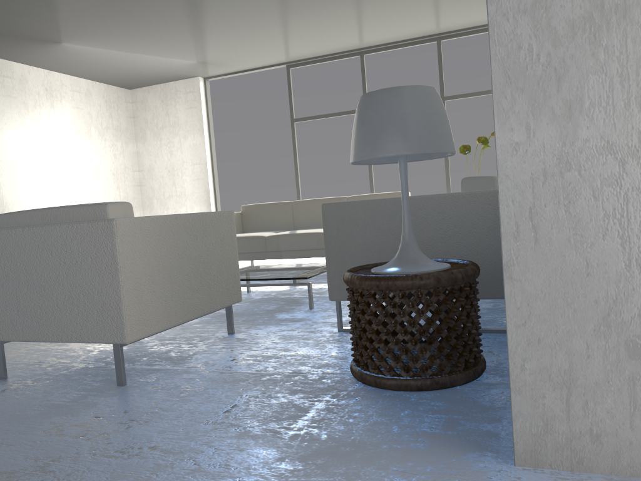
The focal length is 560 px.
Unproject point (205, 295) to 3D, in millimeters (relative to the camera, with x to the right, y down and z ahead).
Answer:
(-491, 237, 2372)

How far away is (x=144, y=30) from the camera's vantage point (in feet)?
18.5

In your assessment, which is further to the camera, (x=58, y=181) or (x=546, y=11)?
(x=58, y=181)

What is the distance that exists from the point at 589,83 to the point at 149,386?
1.63m

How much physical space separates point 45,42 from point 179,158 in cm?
247

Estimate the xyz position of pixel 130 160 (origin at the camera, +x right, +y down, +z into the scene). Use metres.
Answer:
(-2.76, -1.17, 8.06)

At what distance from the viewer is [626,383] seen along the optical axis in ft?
3.54

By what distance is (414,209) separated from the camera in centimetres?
231

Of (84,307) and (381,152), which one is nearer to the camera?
(381,152)

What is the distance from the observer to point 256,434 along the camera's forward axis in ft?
4.74

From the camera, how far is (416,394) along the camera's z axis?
5.40 feet

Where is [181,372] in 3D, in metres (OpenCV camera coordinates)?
(-0.52, 0.50, 2.08)

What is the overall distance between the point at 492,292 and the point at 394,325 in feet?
2.36

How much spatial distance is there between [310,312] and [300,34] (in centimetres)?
413

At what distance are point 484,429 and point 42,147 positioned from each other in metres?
6.65

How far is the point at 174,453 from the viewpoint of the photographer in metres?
1.37

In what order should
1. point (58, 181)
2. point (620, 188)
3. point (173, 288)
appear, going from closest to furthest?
point (620, 188)
point (173, 288)
point (58, 181)

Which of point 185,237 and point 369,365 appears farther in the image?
point 185,237

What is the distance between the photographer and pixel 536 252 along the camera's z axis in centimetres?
112

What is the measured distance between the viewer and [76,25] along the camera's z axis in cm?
534

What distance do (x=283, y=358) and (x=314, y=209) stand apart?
3210 mm

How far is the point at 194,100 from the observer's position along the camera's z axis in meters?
7.73

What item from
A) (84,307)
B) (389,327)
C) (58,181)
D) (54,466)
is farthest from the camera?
(58,181)
